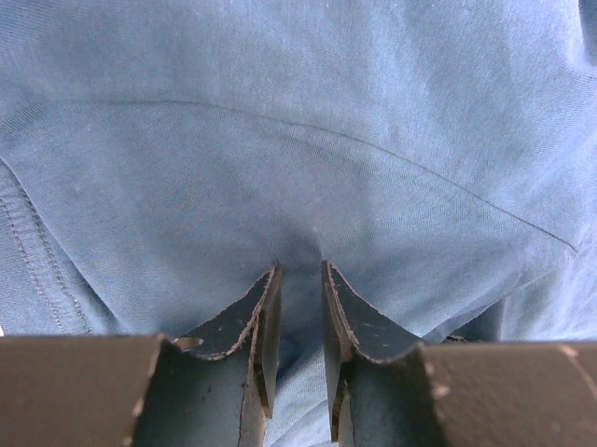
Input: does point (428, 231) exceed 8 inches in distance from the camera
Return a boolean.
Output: false
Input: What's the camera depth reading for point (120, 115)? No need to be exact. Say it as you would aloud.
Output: four inches
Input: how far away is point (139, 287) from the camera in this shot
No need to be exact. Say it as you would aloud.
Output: five inches
